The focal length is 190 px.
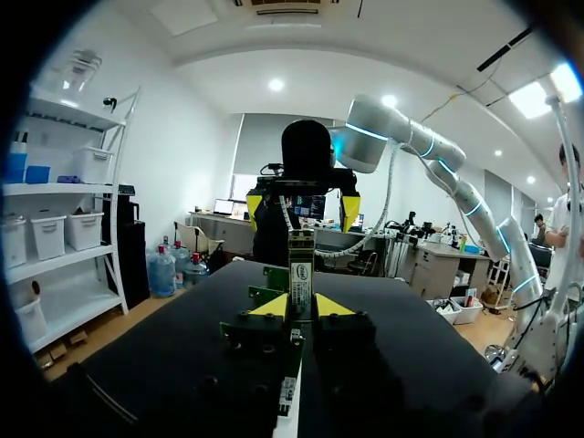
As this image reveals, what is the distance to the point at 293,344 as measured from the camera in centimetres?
11.9

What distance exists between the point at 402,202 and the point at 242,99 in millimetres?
3076

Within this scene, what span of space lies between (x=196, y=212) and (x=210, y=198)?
0.476 meters

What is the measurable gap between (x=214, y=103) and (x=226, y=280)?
3.139 m

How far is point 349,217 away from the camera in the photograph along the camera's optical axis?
0.609 feet

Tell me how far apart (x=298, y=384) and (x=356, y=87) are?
260.0 centimetres

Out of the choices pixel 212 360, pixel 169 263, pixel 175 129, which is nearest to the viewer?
pixel 212 360

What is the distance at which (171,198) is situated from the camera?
81.11 inches

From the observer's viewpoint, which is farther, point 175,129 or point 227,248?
point 227,248

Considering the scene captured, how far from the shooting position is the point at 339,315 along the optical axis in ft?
0.282

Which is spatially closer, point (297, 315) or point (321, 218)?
point (297, 315)

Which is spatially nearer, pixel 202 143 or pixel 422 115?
pixel 422 115

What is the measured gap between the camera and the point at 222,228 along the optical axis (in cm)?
323.9

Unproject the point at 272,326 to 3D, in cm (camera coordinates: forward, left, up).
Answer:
(7.6, 1.3, -4.6)

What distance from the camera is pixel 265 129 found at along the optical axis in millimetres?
3076

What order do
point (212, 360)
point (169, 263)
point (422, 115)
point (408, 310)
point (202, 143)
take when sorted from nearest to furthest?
point (212, 360) < point (408, 310) < point (169, 263) < point (422, 115) < point (202, 143)

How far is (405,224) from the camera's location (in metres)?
2.261

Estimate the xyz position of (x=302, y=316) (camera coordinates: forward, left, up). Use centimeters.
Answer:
(10.9, -0.1, -5.7)

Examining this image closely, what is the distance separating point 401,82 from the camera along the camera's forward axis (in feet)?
4.875

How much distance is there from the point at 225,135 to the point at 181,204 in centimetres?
162.2

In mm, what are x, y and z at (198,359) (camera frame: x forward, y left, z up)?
(206, 156, -207)

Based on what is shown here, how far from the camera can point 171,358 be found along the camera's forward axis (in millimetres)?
184

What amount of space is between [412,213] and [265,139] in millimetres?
2620
